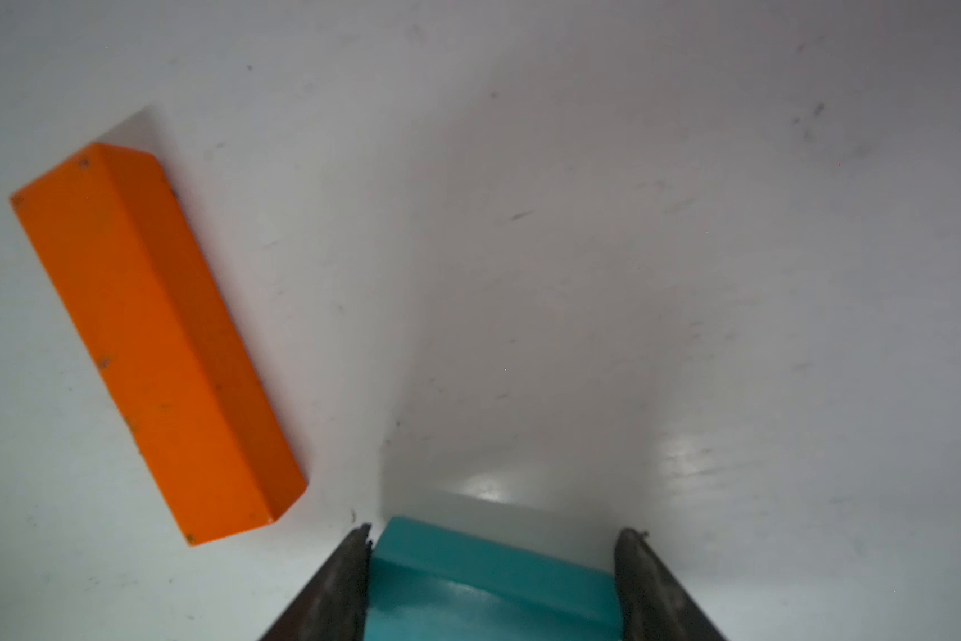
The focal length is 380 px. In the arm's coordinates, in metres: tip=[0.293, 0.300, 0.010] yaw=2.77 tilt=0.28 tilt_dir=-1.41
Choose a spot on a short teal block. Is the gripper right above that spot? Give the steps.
Short teal block: pixel (486, 602)
Spot straight below the gripper: (483, 552)
Offset right in the image ≈ 0.002 m
Offset up in the image ≈ 0.000 m
Image right, in the arm's axes = (cos(yaw), sin(yaw)) = (cos(2.77), sin(2.77)) = (-0.932, 0.363)
Image up, in the arm's axes = (-sin(yaw), cos(yaw)) = (-0.363, -0.932)
Move = offset right × image right + offset up × image up = 0.002 × (-0.932, 0.363) + 0.000 × (-0.363, -0.932) = (-0.002, 0.001) m
Target = tip + move = (0.293, 0.300) + (-0.002, 0.001) = (0.291, 0.301) m
Distance to move = √((-0.002)² + 0.001²) = 0.002 m
Lined up (within 0.02 m)? 0.002 < 0.02, so yes
